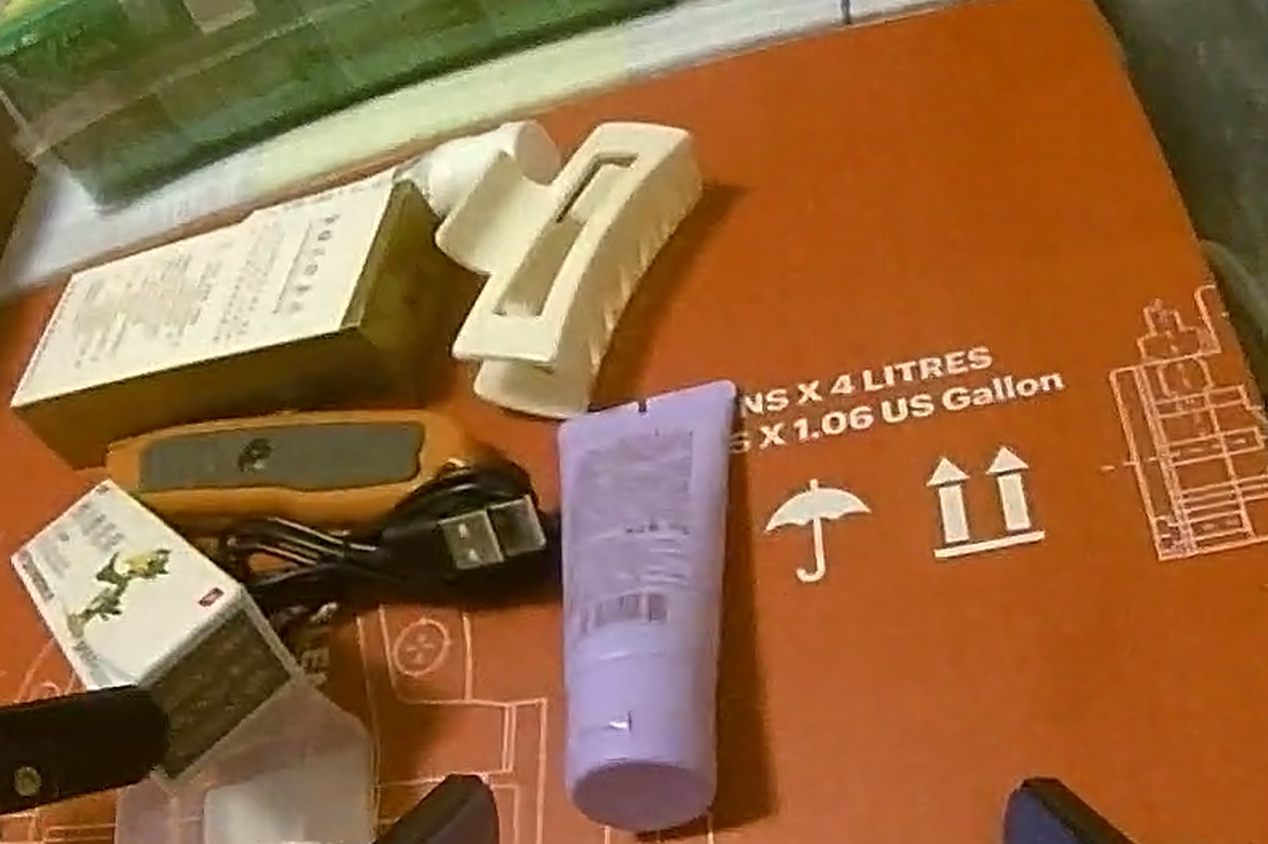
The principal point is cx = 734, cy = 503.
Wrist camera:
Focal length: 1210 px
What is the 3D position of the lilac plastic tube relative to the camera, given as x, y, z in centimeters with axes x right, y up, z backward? (-2.5, 0.9, -27.0)
